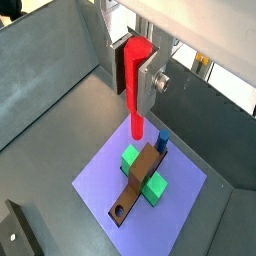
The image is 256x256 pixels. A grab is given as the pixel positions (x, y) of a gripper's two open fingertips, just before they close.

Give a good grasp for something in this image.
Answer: [[125, 178], [162, 171]]

